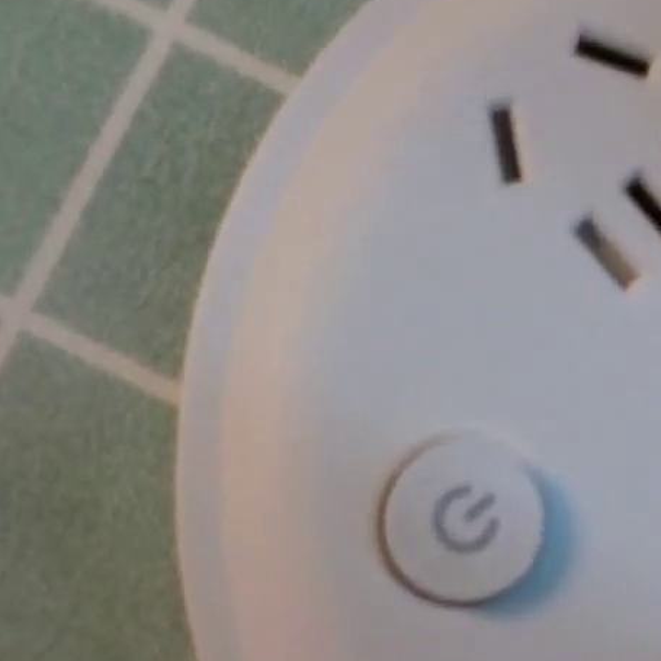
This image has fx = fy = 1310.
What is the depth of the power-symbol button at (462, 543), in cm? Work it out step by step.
True size ~ 1.6 cm
Edges: (462, 436), (462, 605)
Apparent size = 605 - 436 = 169 px
Distance = focal length * true size / apparent size = 1310 * 1.6 / 169 = 12.4 cm
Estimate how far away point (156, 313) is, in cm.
15.3
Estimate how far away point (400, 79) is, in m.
0.128
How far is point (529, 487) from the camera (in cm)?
12.2
